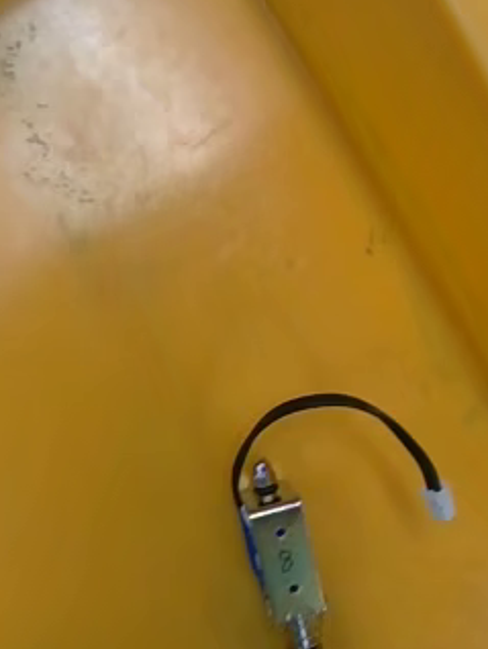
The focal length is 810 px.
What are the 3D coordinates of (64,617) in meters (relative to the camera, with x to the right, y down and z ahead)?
(-0.046, 0.074, 0.197)

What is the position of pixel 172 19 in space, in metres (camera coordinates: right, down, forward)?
(-0.017, -0.071, 0.192)

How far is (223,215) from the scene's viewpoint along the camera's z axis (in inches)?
7.75

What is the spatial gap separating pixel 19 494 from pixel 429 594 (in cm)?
11.1

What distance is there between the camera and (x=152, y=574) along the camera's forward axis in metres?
0.199

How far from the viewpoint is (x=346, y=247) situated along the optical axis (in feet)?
0.664

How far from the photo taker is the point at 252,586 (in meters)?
0.204

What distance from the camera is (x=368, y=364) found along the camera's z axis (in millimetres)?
205

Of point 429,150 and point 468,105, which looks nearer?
point 468,105

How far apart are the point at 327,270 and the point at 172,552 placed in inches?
3.19

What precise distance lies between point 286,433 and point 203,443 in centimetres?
2.1

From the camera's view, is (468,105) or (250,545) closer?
(468,105)

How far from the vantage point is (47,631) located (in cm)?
19.6

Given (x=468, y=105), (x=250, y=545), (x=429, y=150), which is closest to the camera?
(x=468, y=105)

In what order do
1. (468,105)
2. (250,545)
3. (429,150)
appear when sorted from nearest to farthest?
(468,105), (429,150), (250,545)

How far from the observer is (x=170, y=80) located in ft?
0.633

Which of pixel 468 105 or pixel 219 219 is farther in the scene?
pixel 219 219

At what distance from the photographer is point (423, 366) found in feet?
0.682

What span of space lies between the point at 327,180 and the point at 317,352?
4.2cm

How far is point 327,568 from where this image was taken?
0.207m

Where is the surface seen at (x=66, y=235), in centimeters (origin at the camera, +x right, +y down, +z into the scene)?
(-4.2, -2.1, 19.1)

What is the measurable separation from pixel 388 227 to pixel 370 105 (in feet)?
0.110

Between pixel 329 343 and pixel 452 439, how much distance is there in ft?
0.138
